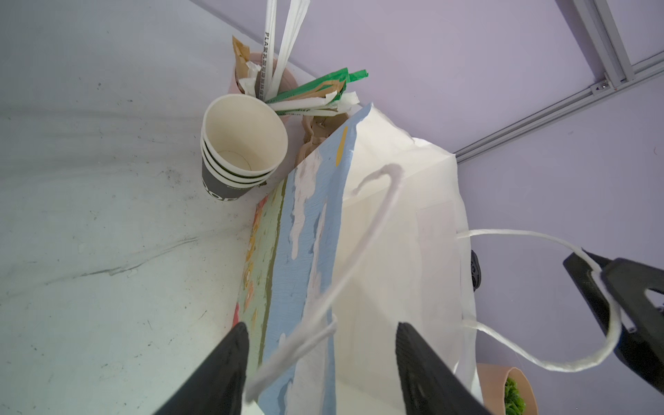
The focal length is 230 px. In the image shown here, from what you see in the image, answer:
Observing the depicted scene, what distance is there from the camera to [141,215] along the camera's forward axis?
0.979ft

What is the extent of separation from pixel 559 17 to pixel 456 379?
25.18 inches

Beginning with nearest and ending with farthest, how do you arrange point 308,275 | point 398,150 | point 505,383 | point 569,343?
point 308,275 < point 398,150 < point 505,383 < point 569,343

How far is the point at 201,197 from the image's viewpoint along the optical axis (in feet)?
1.120

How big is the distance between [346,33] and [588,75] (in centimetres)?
54.6

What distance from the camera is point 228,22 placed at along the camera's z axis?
0.468 m

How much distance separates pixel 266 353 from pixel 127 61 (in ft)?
1.358

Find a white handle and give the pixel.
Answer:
(373,234)

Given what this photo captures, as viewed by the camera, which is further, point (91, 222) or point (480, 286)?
point (480, 286)

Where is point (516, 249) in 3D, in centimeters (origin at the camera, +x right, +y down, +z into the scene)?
(49.7, 11.0, 60.7)

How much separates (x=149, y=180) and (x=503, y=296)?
0.799m

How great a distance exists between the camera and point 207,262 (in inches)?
12.78

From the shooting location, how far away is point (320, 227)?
183mm

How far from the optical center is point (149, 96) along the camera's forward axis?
341 millimetres

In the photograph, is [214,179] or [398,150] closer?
[398,150]

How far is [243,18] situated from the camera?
465 mm

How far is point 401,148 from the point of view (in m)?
0.209

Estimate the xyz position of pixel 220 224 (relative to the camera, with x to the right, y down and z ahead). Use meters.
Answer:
(-0.156, 0.028, 0.347)
